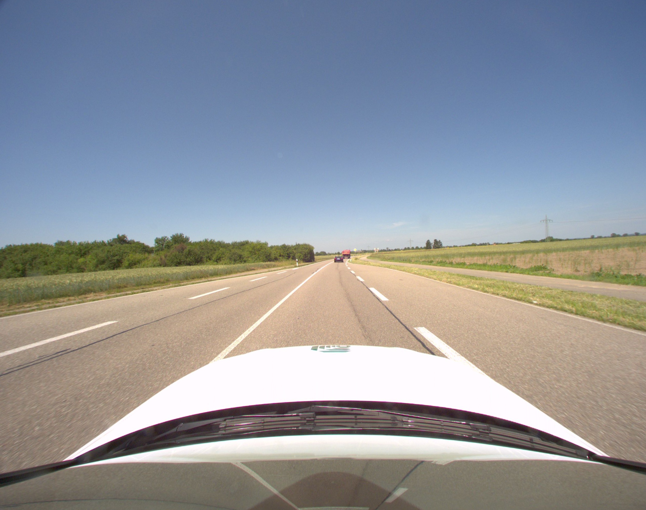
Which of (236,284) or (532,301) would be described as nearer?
(532,301)

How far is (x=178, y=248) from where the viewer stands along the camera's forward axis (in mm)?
51229

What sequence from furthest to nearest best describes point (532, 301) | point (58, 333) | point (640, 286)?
point (640, 286) → point (532, 301) → point (58, 333)

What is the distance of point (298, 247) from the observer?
7272 centimetres

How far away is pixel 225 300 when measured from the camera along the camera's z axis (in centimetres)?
847

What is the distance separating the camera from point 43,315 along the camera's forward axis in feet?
22.2

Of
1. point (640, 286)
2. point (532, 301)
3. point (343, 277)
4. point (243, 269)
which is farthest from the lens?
point (243, 269)

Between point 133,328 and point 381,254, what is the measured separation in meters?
61.9

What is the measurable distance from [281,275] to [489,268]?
15923 millimetres

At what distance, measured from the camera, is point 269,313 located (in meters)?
6.31

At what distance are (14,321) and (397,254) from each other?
54408 mm

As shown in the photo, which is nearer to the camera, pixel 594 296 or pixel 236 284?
pixel 594 296

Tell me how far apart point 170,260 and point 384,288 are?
52284 millimetres

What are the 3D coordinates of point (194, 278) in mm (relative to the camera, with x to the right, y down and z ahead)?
(-14363, 2640, 26000)

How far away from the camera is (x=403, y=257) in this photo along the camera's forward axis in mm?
46096

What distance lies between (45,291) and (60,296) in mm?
700

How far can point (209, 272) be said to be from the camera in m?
28.6

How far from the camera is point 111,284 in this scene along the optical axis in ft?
59.7

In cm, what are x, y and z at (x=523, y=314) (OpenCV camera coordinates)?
(476, 146, 588)

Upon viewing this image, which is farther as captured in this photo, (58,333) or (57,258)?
(57,258)

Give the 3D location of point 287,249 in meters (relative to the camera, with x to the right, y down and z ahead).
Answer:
(-10.58, -1.16, 63.44)

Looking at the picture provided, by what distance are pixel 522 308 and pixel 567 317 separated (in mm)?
1008

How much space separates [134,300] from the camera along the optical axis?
28.8 feet
